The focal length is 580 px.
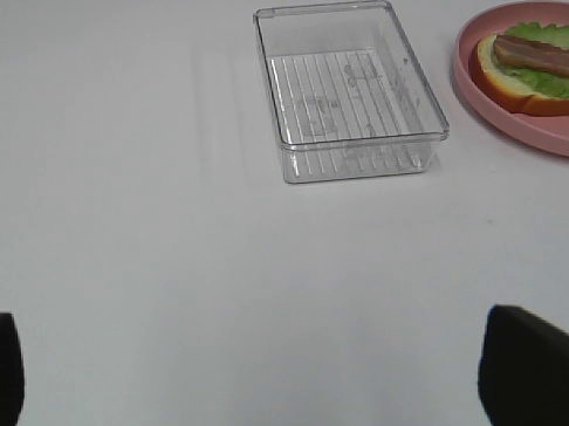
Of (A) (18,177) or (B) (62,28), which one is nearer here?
(A) (18,177)

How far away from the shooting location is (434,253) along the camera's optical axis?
1.449 feet

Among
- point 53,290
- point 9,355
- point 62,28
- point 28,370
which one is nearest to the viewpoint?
point 9,355

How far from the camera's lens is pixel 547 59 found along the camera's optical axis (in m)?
0.54

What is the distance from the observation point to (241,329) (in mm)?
394

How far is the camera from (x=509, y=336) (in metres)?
0.11

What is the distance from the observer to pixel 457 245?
447mm

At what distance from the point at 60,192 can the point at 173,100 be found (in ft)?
0.46

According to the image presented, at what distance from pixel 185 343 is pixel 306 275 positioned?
0.326 feet

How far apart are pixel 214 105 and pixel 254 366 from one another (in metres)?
0.26

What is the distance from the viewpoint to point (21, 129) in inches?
19.86

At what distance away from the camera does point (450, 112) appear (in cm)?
54.2

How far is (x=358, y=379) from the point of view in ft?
1.23

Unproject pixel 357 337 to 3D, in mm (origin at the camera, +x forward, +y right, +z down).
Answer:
(394, 49, 84)

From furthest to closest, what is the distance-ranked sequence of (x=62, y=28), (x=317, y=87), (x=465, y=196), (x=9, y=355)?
(x=62, y=28), (x=317, y=87), (x=465, y=196), (x=9, y=355)

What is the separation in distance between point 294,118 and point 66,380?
293mm

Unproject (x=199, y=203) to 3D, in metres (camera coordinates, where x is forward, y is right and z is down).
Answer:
(0.462, -0.068, -0.008)

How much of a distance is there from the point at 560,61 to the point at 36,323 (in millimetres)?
488

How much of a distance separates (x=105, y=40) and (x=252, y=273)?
325 millimetres

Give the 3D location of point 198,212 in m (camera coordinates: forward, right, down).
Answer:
(0.455, -0.068, 0.000)

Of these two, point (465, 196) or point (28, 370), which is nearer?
point (28, 370)

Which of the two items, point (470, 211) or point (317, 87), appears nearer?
point (470, 211)

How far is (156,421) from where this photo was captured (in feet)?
1.16
